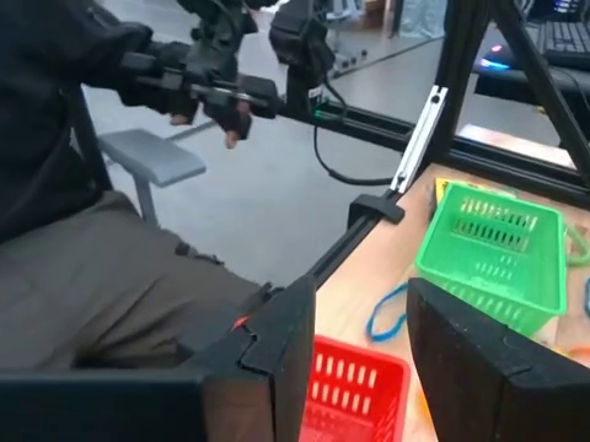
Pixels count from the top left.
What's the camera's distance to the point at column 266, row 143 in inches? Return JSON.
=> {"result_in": 98.5}
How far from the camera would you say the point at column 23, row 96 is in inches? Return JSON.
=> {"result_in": 22.7}
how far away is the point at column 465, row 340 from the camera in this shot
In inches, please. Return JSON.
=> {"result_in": 2.7}
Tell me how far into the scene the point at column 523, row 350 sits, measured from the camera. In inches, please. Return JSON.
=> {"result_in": 2.4}
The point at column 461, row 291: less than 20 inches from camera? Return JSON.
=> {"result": true}
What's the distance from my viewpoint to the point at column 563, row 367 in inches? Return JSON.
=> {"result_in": 2.2}
